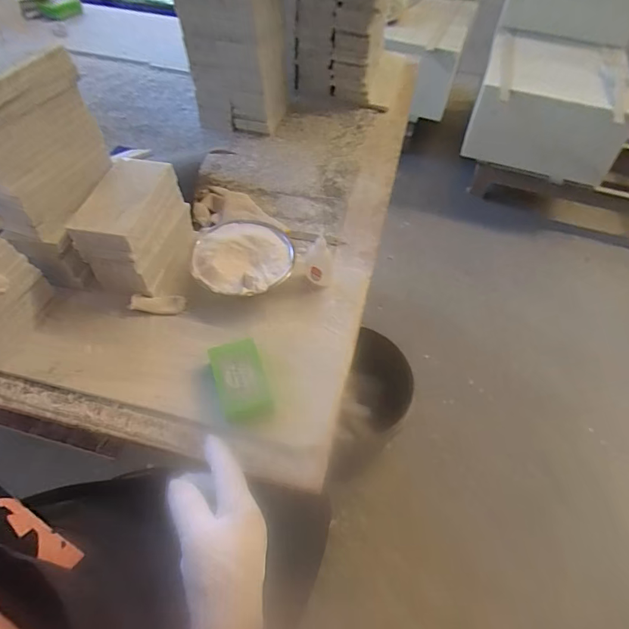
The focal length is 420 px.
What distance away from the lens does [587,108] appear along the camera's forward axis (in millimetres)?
1514

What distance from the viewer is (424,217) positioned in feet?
6.019

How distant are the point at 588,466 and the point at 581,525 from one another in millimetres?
174

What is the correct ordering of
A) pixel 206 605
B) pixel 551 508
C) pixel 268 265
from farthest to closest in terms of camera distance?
pixel 551 508 > pixel 268 265 > pixel 206 605

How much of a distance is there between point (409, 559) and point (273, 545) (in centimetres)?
63.3

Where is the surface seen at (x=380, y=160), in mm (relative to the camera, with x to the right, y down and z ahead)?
(131, -304, 830)

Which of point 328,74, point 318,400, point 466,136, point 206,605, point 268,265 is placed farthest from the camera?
point 466,136

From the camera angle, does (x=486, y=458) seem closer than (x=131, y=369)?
No

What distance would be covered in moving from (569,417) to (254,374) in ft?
4.125

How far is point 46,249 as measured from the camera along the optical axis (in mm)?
528

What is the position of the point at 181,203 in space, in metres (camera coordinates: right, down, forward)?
(-0.196, -0.164, 0.620)

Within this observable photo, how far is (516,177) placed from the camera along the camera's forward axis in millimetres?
1741

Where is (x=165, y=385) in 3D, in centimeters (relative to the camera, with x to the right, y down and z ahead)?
(-18.4, 8.8, 52.1)

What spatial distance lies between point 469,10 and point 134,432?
2222mm

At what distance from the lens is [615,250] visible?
1.760 metres

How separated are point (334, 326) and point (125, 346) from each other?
28.0 centimetres

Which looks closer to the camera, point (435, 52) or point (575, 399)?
point (575, 399)

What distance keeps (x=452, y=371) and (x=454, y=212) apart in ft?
2.490

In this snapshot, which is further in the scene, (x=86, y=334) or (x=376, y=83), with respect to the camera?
(x=376, y=83)

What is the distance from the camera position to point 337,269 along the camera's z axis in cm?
64.5

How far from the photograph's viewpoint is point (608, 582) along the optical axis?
111.5cm

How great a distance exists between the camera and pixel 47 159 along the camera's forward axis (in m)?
0.478

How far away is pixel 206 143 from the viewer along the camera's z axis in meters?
0.812
